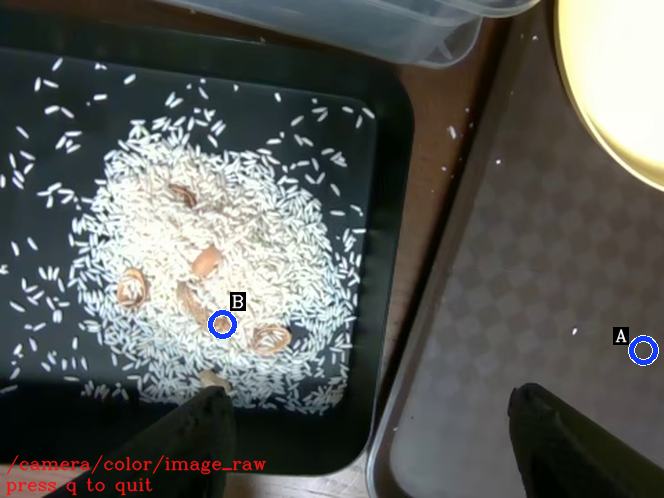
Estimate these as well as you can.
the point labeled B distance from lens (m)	0.23
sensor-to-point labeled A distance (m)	0.25
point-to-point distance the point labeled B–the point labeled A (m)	0.24
